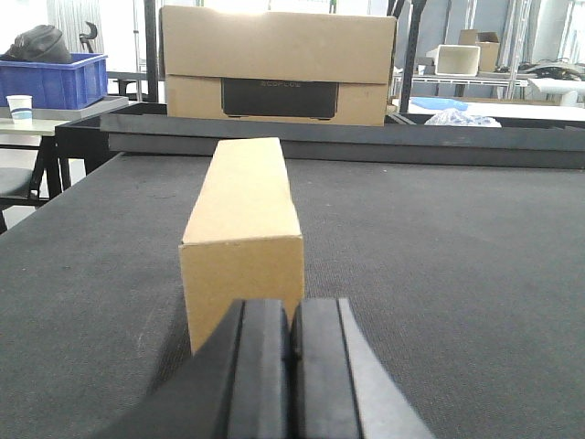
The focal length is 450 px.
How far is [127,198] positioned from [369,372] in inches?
26.29

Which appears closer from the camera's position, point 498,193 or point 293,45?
point 498,193

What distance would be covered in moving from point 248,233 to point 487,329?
0.283 meters

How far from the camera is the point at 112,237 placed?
1.850 feet

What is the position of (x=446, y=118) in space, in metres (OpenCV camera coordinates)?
(0.650, -0.319, 1.737)

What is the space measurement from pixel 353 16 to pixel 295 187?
0.394 m

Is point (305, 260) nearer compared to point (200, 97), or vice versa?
point (305, 260)

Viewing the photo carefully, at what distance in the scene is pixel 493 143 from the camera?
96.4 centimetres

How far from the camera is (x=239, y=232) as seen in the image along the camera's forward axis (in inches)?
9.34

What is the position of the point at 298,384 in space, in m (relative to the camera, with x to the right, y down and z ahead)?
(0.004, 0.034, 0.083)

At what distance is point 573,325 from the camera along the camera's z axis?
1.370 ft

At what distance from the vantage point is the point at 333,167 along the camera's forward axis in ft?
3.012

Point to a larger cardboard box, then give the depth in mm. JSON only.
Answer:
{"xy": [279, 65], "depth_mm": 931}

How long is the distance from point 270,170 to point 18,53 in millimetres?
1572

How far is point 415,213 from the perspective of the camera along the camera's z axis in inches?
27.00

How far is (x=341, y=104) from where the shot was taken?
0.973 metres

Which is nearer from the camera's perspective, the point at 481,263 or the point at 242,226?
the point at 242,226

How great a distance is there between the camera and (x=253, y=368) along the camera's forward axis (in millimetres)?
85

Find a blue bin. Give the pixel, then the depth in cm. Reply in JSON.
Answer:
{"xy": [55, 79], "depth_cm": 153.2}

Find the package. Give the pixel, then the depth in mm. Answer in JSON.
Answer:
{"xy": [242, 229], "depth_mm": 239}
